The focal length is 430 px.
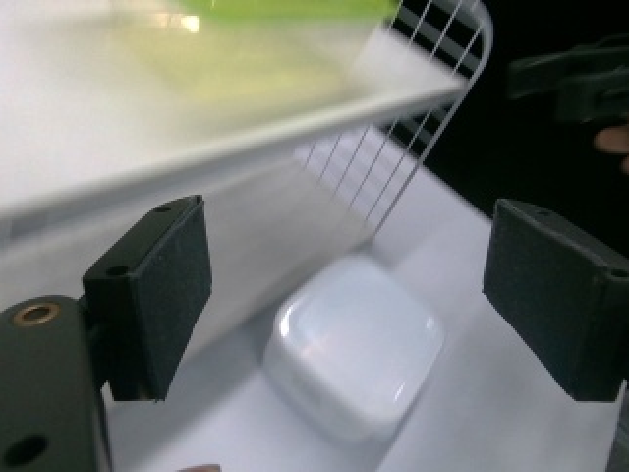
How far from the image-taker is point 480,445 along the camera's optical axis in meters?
0.363

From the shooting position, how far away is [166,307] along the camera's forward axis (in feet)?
0.271

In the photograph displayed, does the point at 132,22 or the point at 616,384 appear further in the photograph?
the point at 132,22

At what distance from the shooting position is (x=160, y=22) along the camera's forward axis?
8.09 inches

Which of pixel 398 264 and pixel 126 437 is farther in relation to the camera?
pixel 398 264

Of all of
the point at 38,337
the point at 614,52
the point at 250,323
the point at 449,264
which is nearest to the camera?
the point at 38,337

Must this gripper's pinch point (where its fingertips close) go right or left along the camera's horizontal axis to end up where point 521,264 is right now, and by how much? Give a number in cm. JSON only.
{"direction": "right", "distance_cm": 4.0}

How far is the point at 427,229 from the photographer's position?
1.799 ft

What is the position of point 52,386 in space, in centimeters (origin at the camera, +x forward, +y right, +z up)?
(5.4, -3.3, -1.9)

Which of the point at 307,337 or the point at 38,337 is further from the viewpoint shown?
the point at 307,337

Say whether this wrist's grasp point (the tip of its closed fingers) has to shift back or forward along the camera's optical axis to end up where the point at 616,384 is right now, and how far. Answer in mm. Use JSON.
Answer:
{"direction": "back", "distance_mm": 30}

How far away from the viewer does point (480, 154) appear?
105.3cm

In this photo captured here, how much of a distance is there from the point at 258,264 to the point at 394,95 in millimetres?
194

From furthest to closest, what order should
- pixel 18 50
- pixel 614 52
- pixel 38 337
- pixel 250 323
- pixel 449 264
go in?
pixel 449 264, pixel 250 323, pixel 614 52, pixel 18 50, pixel 38 337

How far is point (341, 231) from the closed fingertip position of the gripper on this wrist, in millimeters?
359

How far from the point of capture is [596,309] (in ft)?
0.240

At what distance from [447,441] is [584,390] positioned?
318mm

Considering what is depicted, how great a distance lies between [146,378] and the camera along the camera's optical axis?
7.7 centimetres

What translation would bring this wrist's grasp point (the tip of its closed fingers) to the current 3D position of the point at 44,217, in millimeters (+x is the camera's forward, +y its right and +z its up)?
(36, -97, 2)

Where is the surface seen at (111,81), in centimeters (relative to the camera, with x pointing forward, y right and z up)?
(19.7, -9.4, 7.1)

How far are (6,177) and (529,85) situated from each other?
0.311 meters

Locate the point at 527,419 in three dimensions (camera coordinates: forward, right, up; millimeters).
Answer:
(399, 203, -175)

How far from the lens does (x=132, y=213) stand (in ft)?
1.269

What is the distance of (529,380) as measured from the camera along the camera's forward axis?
435 millimetres

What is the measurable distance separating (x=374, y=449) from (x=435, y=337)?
100 millimetres

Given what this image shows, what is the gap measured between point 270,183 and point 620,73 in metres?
0.333

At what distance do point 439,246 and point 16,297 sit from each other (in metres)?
0.435
